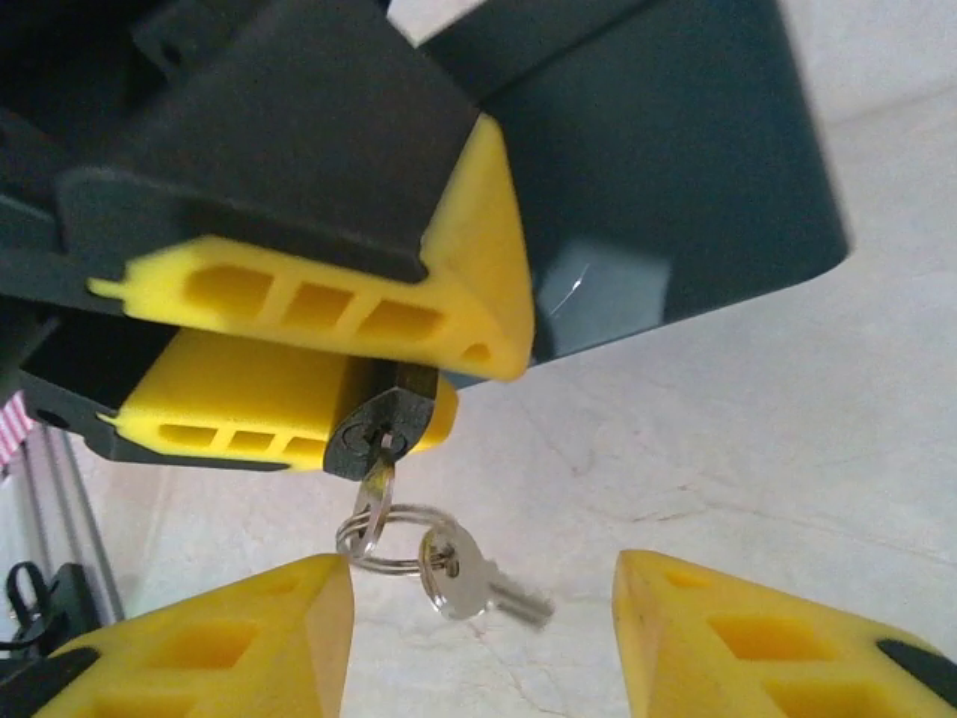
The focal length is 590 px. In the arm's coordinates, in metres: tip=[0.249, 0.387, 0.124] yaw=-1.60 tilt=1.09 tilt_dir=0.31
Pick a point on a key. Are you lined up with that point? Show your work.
Key: at (374, 486)
Where the gripper would land, going straight down: (684, 638)
Error right in the picture ≈ -0.018 m
Error up in the picture ≈ 0.017 m
Picture right, in the arm's axes = (cos(yaw), sin(yaw)) = (cos(-1.60), sin(-1.60)) = (-0.029, -1.000)
Picture up, in the arm's axes = (-sin(yaw), cos(yaw)) = (1.000, -0.029)
Move = error right · picture right + error up · picture up = -0.018 · (-0.029, -1.000) + 0.017 · (1.000, -0.029) = (0.018, 0.018) m
New position = tip + move = (0.249, 0.387) + (0.018, 0.018) = (0.267, 0.405) m
Distance to move = √(0.018² + 0.018²) = 0.025 m
Lined up (within 0.02 m)? 0.025 ≥ 0.02, so no
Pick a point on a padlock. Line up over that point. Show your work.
Padlock: at (382, 430)
Where the gripper would land, going straight down: (684, 638)
Error right in the picture ≈ -0.011 m
Error up in the picture ≈ 0.025 m
Picture right, in the arm's axes = (cos(yaw), sin(yaw)) = (cos(-1.60), sin(-1.60)) = (-0.029, -1.000)
Picture up, in the arm's axes = (-sin(yaw), cos(yaw)) = (1.000, -0.029)
Move = error right · picture right + error up · picture up = -0.011 · (-0.029, -1.000) + 0.025 · (1.000, -0.029) = (0.025, 0.010) m
New position = tip + move = (0.249, 0.387) + (0.025, 0.010) = (0.274, 0.397) m
Distance to move = √(0.025² + 0.010²) = 0.027 m
Lined up to begin with (within 0.02 m)? 0.027 ≥ 0.02, so no
